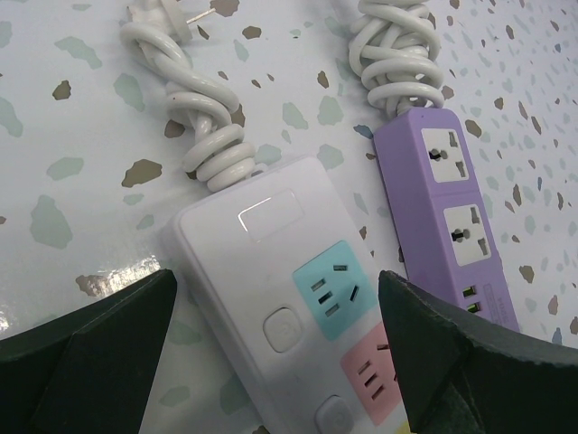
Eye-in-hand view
By how much should the gripper move forward to bring its tips level with the purple power strip at pixel column 440, row 219?
A) 16mm
B) 29mm
C) 51mm
D) 91mm
Answer: C) 51mm
left or right for the purple power strip at pixel column 440, row 219
A) left
B) right
Answer: B) right
How far would my fingertips travel in a straight line to get to the white power strip at pixel column 274, row 258? In mm, please.
Answer: 10mm
